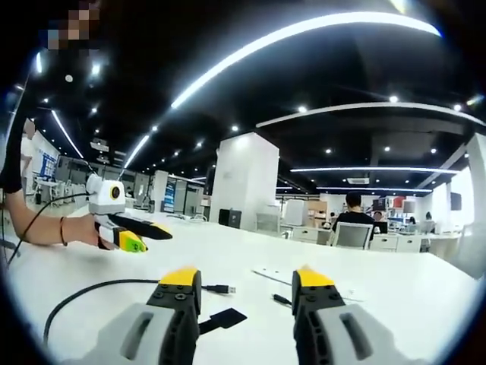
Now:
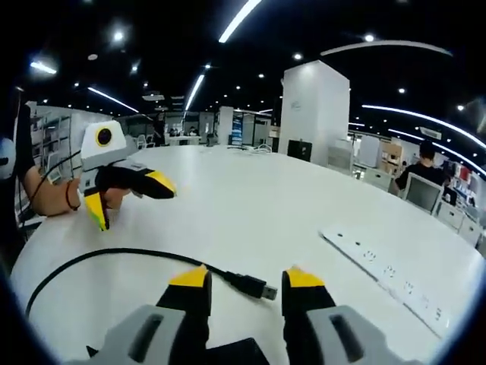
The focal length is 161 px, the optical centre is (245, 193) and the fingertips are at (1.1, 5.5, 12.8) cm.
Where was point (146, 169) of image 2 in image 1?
[145, 221]
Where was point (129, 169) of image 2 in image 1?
[132, 219]
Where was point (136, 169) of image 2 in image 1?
[139, 220]
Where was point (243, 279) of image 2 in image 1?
[213, 286]
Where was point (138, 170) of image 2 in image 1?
[141, 221]
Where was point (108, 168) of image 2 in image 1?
[115, 216]
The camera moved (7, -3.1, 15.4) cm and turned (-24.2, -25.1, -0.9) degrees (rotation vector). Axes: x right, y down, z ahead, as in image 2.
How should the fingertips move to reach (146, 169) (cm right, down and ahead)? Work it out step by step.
Same point in image 1: (145, 221)
Lens distortion: large, but it has little effect on this depth
Without the rotation = (145, 221) rotated by (24.2, 25.1, 0.9) degrees = (226, 151)
Parallax in x = 226 - 146 = 80 px
Pixels from centre = 226 - 245 = -19 px
Depth = (focal length * move right - pixels from centre * move ahead) / parallax = (161 * 7 - (-19) * 15.4) / 80 = (1127 - (-292.6)) / 80 = 1419.6 / 80 = 17.7 cm
Right of the camera ~ -12.8 cm
Down from the camera ~ -3.2 cm
Offset = (right, down, depth) - fingertips = (-12.8, -3.2, 17.7) - (1.1, 5.5, 12.8) = (-13.9, -8.7, 4.9) cm
Between the fingers? no
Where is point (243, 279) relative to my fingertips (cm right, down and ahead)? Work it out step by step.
Same point in image 1: (213, 286)
Lens distortion: too large to triangulate
Depth by eye ~ 13.0 cm
Right of the camera ~ -0.2 cm
Down from the camera ~ 7.7 cm
Offset = (right, down, depth) - fingertips = (-0.2, 7.7, 13.0) - (1.1, 5.5, 12.8) = (-1.3, 2.2, 0.2) cm
Between the fingers? no
